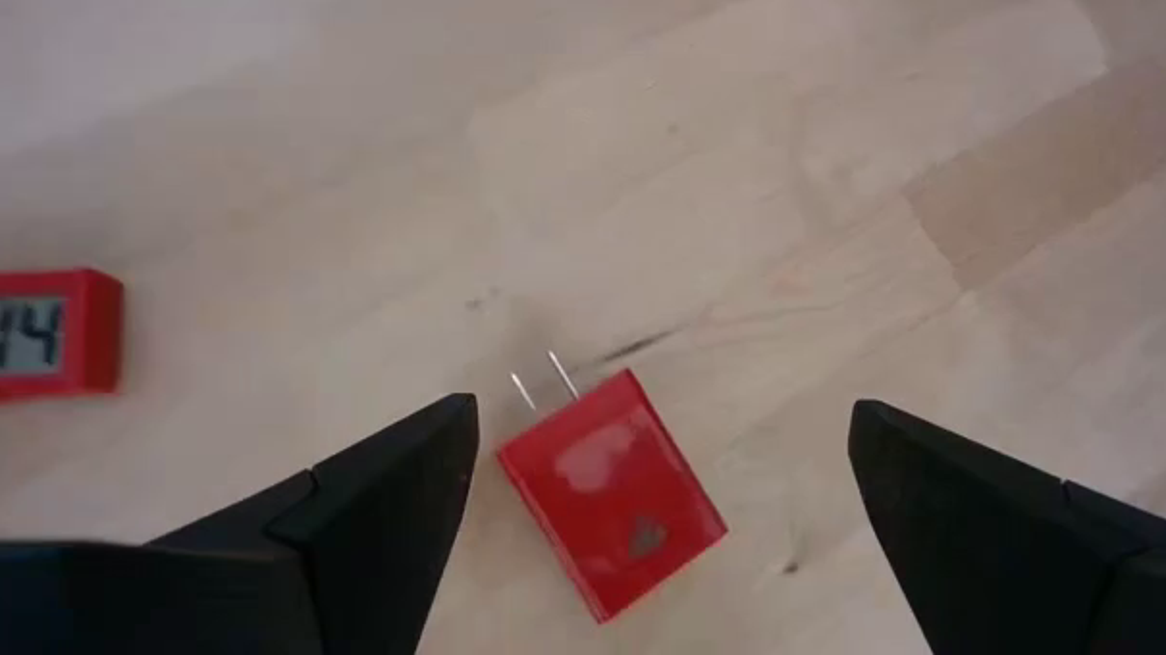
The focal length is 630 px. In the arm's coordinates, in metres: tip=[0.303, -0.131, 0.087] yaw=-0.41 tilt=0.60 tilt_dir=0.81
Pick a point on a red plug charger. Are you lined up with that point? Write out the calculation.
Red plug charger: at (608, 496)
Going straight down, the gripper lands at: (585, 433)
Error right in the image ≈ 0.007 m
Error up in the image ≈ -0.017 m
Image right, in the arm's axes = (cos(yaw), sin(yaw)) = (cos(-0.41), sin(-0.41)) = (0.917, -0.399)
Image up, in the arm's axes = (-sin(yaw), cos(yaw)) = (0.399, 0.917)
Move = error right × image right + error up × image up = 0.007 × (0.917, -0.399) + (-0.017) × (0.399, 0.917) = (0.000, -0.018) m
New position = tip + move = (0.303, -0.131) + (0.000, -0.018) = (0.303, -0.149) m
Length of the move = √(0.000² + (-0.018)²) = 0.018 m
Lined up (within 0.02 m)? 0.018 < 0.02, so yes
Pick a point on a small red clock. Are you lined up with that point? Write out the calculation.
Small red clock: at (51, 334)
Going straight down, the gripper lands at: (585, 433)
Error right in the image ≈ -0.145 m
Error up in the image ≈ 0.027 m
Image right, in the arm's axes = (cos(yaw), sin(yaw)) = (cos(-0.41), sin(-0.41)) = (0.917, -0.399)
Image up, in the arm's axes = (-sin(yaw), cos(yaw)) = (0.399, 0.917)
Move = error right × image right + error up × image up = -0.145 × (0.917, -0.399) + 0.027 × (0.399, 0.917) = (-0.122, 0.083) m
New position = tip + move = (0.303, -0.131) + (-0.122, 0.083) = (0.181, -0.048) m
Length of the move = √((-0.122)² + 0.083²) = 0.148 m
Lined up (within 0.02 m)? 0.148 ≥ 0.02, so no
